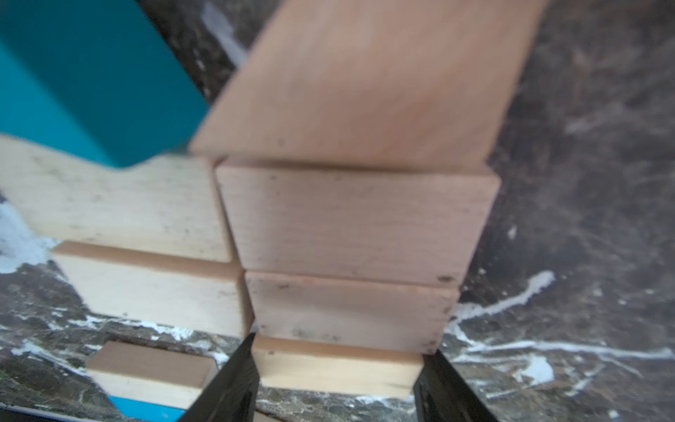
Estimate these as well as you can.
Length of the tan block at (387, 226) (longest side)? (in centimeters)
approximately 5.8 cm
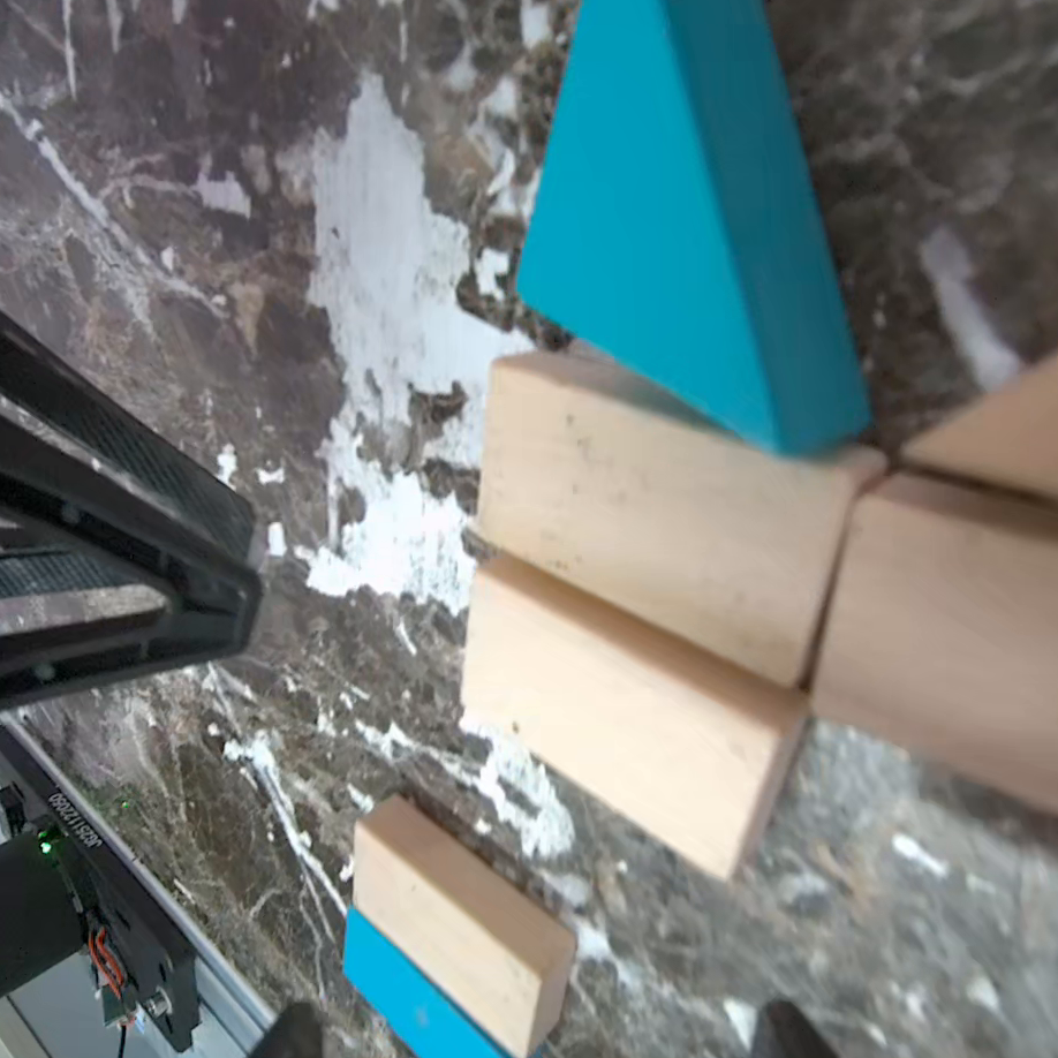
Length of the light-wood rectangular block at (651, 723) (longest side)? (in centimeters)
approximately 6.1 cm
